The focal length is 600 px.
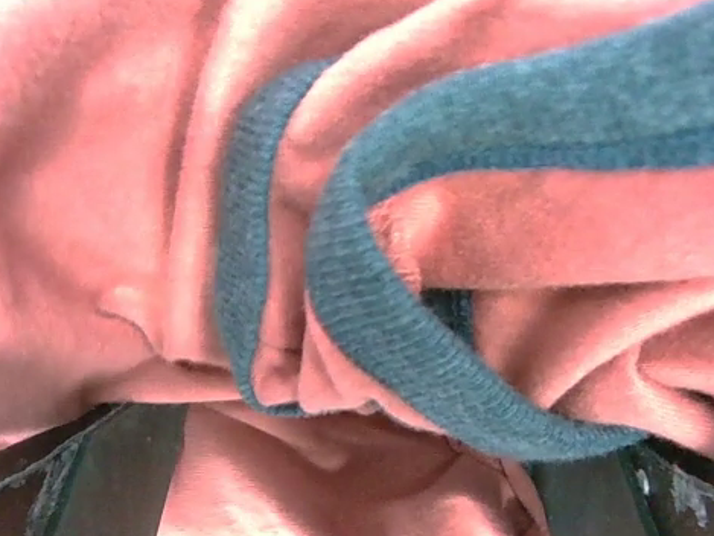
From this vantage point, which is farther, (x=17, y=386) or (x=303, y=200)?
(x=17, y=386)

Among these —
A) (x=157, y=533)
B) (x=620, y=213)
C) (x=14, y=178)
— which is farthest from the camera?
(x=157, y=533)

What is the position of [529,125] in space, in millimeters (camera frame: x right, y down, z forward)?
(20, -16, 70)

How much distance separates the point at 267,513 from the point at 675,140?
0.351 feet

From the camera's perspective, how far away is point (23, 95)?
0.095 meters

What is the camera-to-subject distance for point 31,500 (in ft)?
0.263

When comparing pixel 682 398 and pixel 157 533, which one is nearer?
pixel 682 398

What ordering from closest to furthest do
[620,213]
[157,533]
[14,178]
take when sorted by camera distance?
[620,213] → [14,178] → [157,533]

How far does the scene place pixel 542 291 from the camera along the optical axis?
79 millimetres

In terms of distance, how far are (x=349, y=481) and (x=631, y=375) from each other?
0.079 m

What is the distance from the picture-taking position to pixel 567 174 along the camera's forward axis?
7.1 cm

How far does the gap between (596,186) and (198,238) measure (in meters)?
0.058

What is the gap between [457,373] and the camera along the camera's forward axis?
75 mm

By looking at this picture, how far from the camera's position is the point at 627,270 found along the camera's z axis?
0.230 feet

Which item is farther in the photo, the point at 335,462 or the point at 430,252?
the point at 335,462

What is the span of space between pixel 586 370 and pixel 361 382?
2.9 cm

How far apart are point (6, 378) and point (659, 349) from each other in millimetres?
106

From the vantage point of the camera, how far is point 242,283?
0.297 ft

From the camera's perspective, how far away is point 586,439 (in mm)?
79

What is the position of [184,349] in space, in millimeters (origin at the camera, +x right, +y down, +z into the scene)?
(-29, 14, 100)

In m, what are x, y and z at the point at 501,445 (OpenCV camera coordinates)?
(0.020, 0.024, 0.080)

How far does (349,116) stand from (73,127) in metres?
0.049

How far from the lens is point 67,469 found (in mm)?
90
